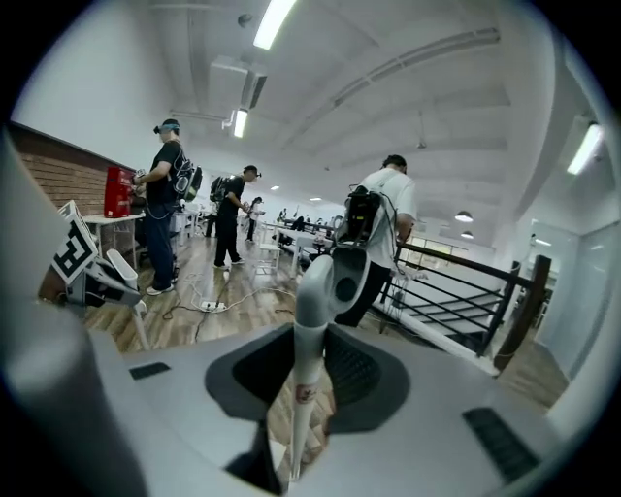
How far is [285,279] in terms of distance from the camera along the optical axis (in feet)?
7.902

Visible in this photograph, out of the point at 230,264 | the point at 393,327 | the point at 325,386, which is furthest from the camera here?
the point at 230,264

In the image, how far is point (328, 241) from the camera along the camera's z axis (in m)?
2.511

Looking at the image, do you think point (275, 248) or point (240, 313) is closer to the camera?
point (240, 313)

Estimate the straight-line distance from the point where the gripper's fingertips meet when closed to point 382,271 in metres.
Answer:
0.959

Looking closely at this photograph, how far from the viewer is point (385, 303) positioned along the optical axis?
1.926m

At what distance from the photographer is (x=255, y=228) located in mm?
4511

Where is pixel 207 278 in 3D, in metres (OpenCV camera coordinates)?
(-1.465, 0.383, 1.757)

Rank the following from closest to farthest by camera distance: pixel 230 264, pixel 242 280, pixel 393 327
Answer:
1. pixel 393 327
2. pixel 242 280
3. pixel 230 264

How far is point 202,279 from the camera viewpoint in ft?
5.572

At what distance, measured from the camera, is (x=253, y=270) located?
8.006 ft

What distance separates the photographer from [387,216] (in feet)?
2.872

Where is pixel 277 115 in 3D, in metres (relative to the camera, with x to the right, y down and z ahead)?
(-0.764, -2.937, 2.473)

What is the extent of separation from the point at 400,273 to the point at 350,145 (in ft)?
12.338

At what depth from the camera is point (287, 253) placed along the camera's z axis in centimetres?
405.6

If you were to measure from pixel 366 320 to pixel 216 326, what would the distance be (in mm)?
1591

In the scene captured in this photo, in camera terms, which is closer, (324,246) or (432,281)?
(432,281)

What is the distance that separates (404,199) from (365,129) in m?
3.141

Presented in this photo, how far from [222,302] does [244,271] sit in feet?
3.122

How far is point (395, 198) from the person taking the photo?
0.846 meters

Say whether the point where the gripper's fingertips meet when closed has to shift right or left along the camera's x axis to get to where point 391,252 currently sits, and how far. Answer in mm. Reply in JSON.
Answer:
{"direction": "right", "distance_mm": 537}

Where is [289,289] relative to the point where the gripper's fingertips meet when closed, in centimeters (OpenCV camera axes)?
(-33.4, 51.6, 196.1)

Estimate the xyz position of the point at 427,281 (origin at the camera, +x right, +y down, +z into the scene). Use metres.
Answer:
(1.350, 0.362, 1.466)

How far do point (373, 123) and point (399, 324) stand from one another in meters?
3.744

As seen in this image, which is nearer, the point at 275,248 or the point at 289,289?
the point at 289,289

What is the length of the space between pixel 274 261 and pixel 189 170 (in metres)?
2.347

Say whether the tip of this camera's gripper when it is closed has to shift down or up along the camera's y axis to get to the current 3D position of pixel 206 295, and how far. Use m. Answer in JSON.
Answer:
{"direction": "down", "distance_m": 0.455}
